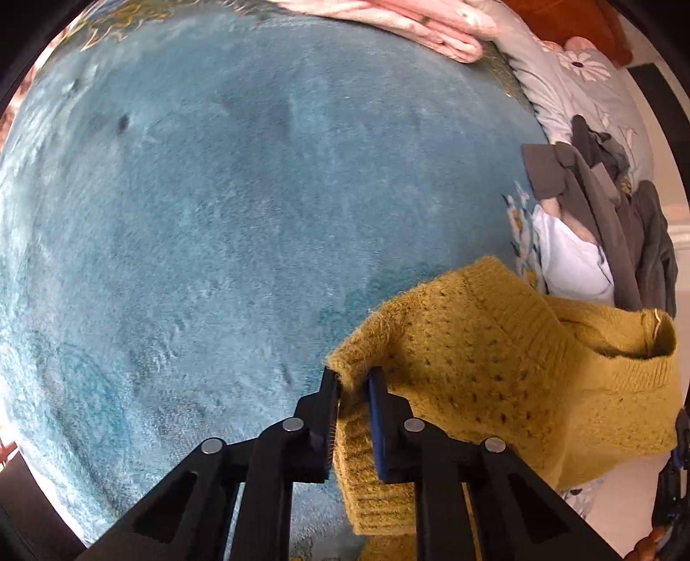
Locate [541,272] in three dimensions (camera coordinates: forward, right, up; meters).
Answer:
(0.227, 0.205, 0.033)

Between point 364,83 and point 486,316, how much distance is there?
20.0 cm

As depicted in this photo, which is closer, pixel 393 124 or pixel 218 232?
pixel 218 232

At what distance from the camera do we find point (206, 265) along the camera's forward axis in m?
0.12

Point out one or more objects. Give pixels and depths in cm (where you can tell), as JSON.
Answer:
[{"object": "teal plush bedspread", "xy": [237, 216], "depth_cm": 12.7}, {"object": "mustard-yellow knitted sweater", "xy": [496, 367]}]

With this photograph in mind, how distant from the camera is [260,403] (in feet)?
0.43

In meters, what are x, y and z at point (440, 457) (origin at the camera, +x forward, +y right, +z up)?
(0.062, 0.026, -0.043)

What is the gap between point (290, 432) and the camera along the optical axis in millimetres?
72

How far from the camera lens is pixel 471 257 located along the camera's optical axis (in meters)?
0.20

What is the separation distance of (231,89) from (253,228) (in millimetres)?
104

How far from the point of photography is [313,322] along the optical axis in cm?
14.4

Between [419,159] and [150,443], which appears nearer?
[150,443]

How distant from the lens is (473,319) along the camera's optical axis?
141 mm

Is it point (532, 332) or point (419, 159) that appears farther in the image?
point (419, 159)

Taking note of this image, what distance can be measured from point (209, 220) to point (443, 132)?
0.21 meters

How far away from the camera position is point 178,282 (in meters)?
0.11

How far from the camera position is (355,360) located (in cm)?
11.1

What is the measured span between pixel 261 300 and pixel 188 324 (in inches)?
1.63
